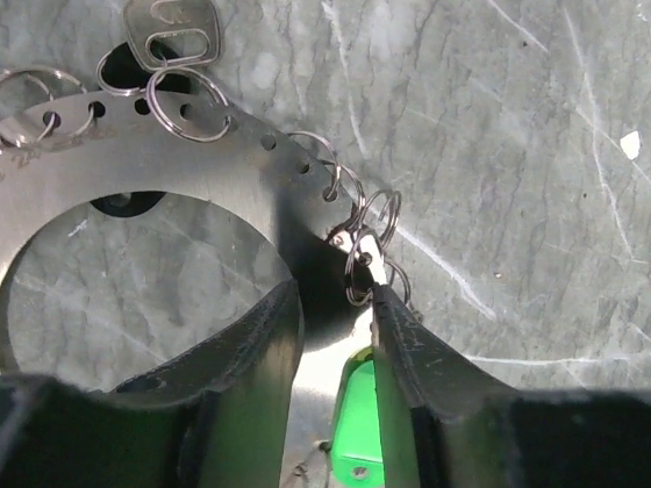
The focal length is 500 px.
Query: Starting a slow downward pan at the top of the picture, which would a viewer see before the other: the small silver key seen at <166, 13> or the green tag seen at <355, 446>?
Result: The small silver key
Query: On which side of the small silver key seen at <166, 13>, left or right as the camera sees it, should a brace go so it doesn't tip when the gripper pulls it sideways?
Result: Right
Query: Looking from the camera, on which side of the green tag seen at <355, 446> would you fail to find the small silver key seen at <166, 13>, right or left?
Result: Right
